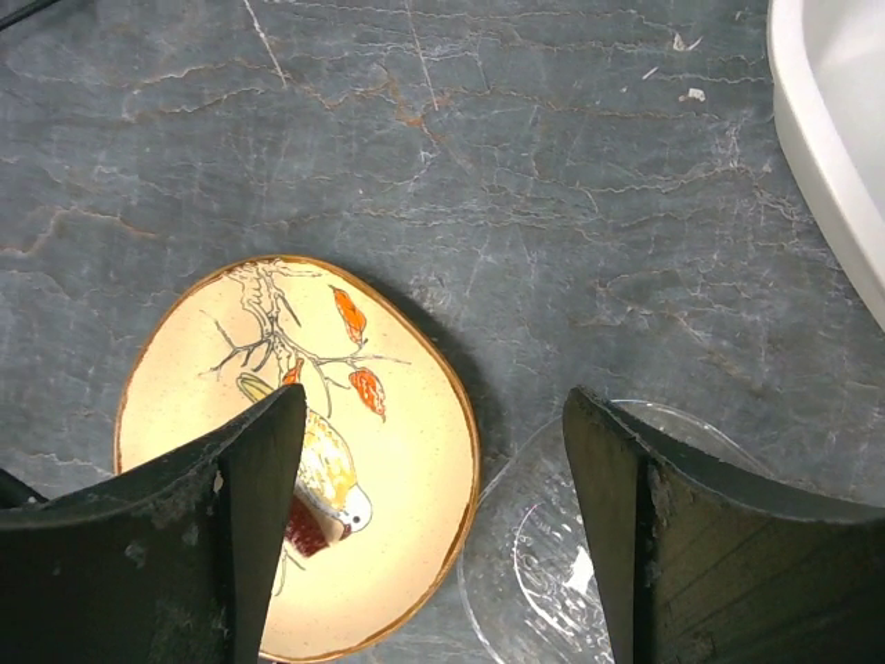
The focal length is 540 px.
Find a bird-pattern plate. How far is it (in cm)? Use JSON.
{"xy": [385, 487], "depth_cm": 27.0}
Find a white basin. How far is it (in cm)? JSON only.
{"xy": [824, 42], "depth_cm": 22.3}
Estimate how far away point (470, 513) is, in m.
0.244
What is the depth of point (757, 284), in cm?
23.8
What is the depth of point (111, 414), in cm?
32.8
